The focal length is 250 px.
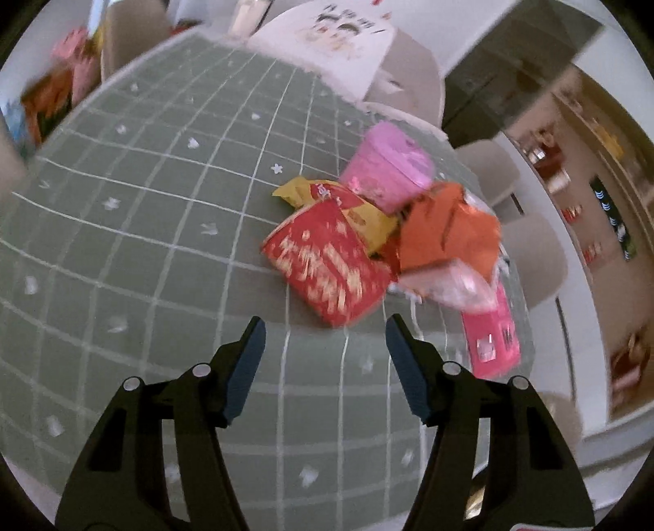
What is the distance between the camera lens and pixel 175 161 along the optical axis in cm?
20.4

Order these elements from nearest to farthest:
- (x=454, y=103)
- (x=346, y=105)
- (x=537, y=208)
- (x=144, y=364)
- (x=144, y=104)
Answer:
(x=144, y=364), (x=144, y=104), (x=346, y=105), (x=537, y=208), (x=454, y=103)

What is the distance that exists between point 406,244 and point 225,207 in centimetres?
16.9

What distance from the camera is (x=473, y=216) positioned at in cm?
26.3

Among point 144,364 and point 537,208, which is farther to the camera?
point 537,208

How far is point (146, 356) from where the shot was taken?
5.00 inches

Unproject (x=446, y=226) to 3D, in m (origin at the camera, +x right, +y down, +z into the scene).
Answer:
(0.134, -0.038, 0.253)

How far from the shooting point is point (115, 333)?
0.396 ft

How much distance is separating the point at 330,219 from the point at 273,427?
154mm

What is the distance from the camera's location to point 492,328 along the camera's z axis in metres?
0.269

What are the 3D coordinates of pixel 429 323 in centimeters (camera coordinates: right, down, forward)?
(11.9, 7.2, 26.2)

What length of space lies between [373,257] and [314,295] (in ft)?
0.298

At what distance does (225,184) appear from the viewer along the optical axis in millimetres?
220

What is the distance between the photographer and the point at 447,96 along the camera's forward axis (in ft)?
4.756

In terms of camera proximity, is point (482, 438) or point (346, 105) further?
point (346, 105)

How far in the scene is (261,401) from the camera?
152mm

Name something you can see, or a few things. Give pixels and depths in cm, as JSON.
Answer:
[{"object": "crinkly orange wrapper", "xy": [446, 229], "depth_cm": 25.2}, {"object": "round pink cup", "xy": [388, 168], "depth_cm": 22.6}, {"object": "red paper cup", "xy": [329, 268], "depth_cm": 16.8}, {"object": "bench", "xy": [143, 245], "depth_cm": 15.9}]

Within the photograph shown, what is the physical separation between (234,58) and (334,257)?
48.7cm
